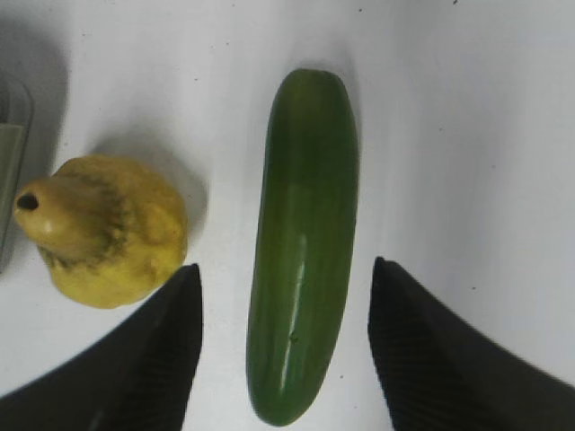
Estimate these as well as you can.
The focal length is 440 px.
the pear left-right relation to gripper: left
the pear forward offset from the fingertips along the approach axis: 5.7 cm
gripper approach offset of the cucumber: 7.1 cm
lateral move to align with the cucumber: 0.8 cm to the right
